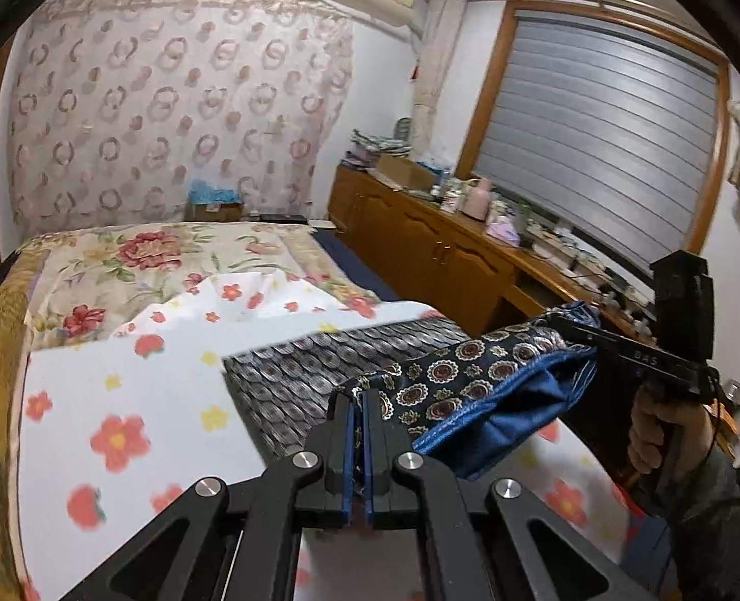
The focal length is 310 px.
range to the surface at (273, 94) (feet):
5
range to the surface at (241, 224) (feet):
4
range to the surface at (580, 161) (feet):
4
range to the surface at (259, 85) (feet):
5
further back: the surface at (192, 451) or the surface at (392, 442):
surface at (192, 451)
